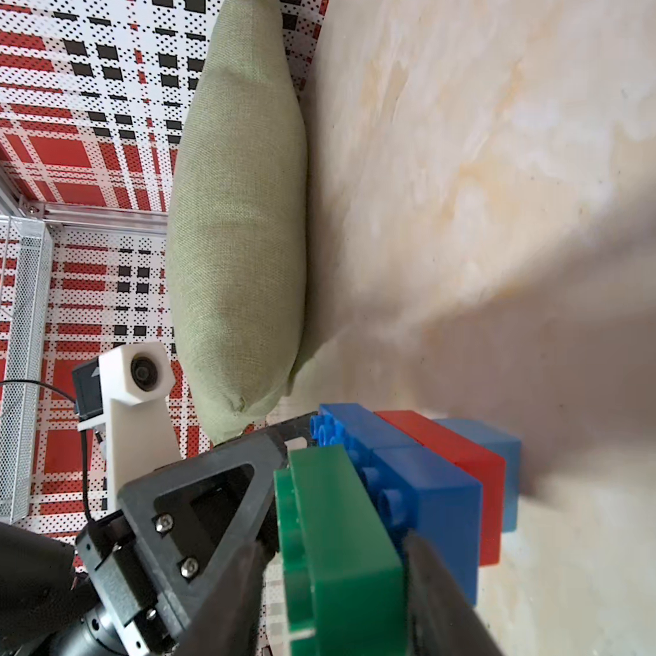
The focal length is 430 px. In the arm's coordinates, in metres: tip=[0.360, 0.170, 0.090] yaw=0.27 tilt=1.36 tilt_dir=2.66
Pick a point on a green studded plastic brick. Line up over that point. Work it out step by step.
Green studded plastic brick: pixel (347, 552)
Spot straight below the gripper: (487, 565)
Offset right in the picture ≈ 0.012 m, ignoring height (the point only appears left of the landing spot because of the viewpoint)
Offset up in the picture ≈ 0.007 m
Picture right, in the arm's axes = (cos(yaw), sin(yaw)) = (cos(0.27), sin(0.27)) = (0.964, 0.267)
Picture up, in the arm's axes = (-sin(yaw), cos(yaw)) = (-0.267, 0.964)
Move = offset right · picture right + offset up · picture up = 0.012 · (0.964, 0.267) + 0.007 · (-0.267, 0.964) = (0.010, 0.010) m
Target = tip + move = (0.360, 0.170) + (0.010, 0.010) = (0.370, 0.180) m
Distance to move = √(0.010² + 0.010²) = 0.014 m
Lined up to begin with (within 0.02 m)? 0.014 < 0.02, so yes
